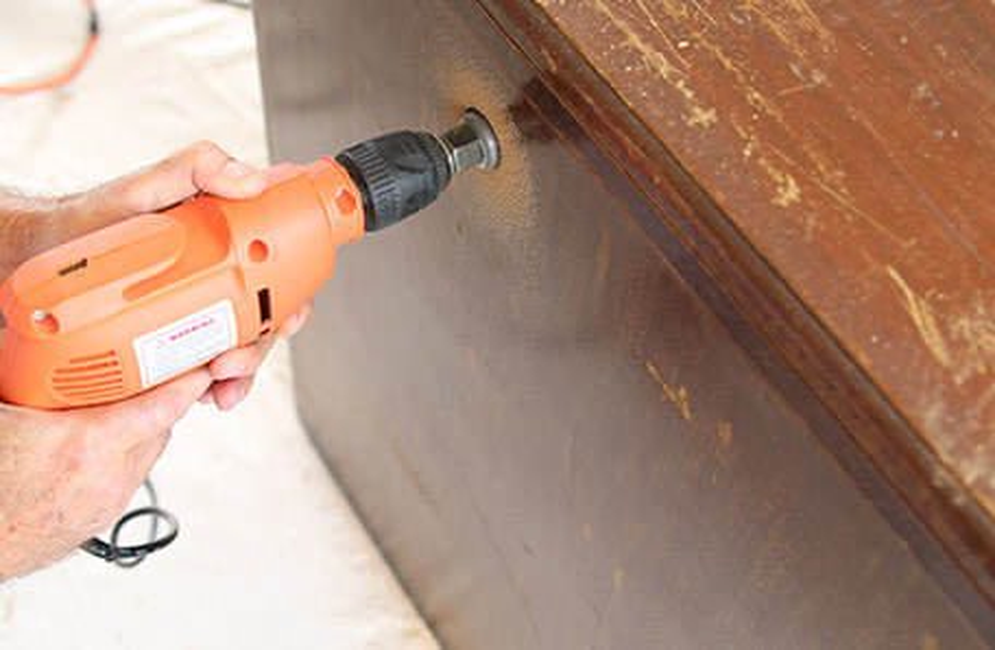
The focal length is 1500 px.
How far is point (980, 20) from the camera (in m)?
0.734
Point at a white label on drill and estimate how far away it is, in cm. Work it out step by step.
Pixel: (186, 343)
Endpoints: (140, 367), (234, 317)
Size in the image = sqrt((234 - 140)**2 + (367 - 317)**2) = 106 px
Real size ~ 5.7 cm
Distance = focal length * real size / size in the image = 1500 * 5.7 / 106 = 80.7 cm
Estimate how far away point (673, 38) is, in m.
0.723
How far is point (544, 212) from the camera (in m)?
0.789
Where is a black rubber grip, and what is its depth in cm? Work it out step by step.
Pixel: (396, 175)
Endpoints: (361, 190), (446, 155)
Size in the image = sqrt((446 - 361)**2 + (190 - 155)**2) = 92 px
Real size ~ 4.9 cm
Distance = focal length * real size / size in the image = 1500 * 4.9 / 92 = 79.9 cm
